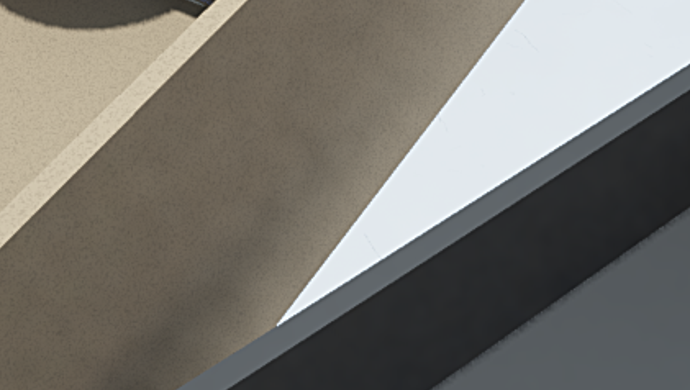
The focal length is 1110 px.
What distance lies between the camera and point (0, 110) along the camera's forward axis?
2.286 feet

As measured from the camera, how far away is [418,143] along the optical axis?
67.8 centimetres

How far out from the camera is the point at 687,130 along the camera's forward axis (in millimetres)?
564

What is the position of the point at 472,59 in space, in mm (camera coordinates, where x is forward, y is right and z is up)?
(711, 81, 86)

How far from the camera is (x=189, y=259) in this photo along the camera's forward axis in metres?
0.47

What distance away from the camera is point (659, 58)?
723 mm

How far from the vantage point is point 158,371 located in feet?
1.60

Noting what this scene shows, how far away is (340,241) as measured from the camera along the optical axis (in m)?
0.63

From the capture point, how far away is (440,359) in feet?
1.79

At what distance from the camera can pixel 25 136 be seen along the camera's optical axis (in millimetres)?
682
